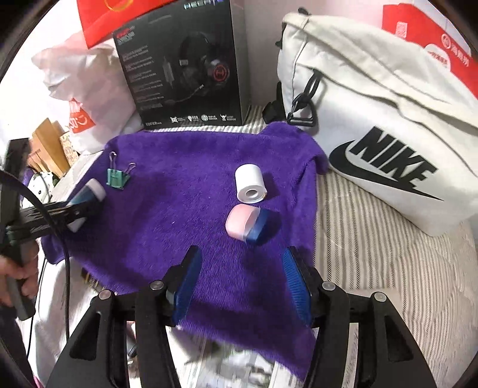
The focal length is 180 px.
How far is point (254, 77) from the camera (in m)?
0.294
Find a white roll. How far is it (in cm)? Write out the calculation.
Pixel: (249, 182)
Edge pixels: (236, 185), (264, 182)
Size in the image = √((264 - 236)² + (185 - 182)²) = 28 px
Actual size ≈ 2.8 cm
Distance from the camera = focal length × actual size / size in the image = 180 × 2.8 / 28 = 18.0 cm
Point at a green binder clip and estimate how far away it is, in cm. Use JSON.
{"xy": [118, 178], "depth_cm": 22.2}
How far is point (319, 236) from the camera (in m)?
0.170
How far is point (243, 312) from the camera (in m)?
0.131
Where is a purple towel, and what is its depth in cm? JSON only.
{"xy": [176, 201], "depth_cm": 20.3}
